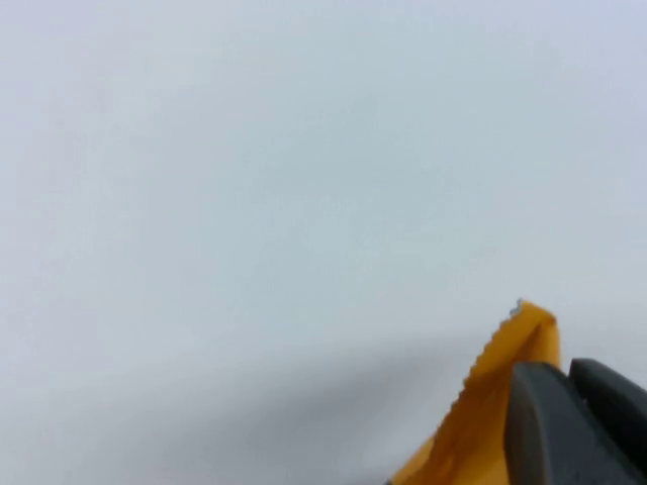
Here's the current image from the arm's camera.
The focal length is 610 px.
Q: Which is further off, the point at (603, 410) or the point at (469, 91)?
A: The point at (469, 91).
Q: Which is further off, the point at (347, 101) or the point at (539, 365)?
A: The point at (347, 101).
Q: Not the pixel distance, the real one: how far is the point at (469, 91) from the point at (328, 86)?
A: 6 centimeters.
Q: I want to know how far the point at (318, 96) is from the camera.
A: 27 centimeters.
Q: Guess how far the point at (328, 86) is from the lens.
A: 27 centimeters.
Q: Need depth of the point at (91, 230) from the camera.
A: 26 centimeters.
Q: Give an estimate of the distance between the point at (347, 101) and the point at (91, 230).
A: 12 centimeters.
